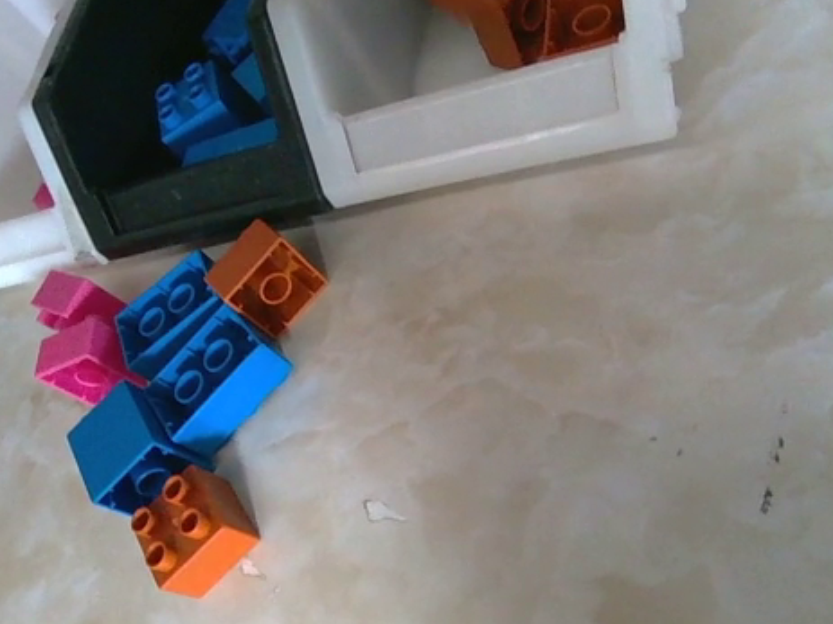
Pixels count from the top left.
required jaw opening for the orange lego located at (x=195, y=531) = 3.8 cm
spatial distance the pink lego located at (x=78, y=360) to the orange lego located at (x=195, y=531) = 10.4 cm
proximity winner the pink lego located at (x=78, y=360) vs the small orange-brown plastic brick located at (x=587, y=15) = The small orange-brown plastic brick
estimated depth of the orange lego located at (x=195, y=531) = 23.0 cm
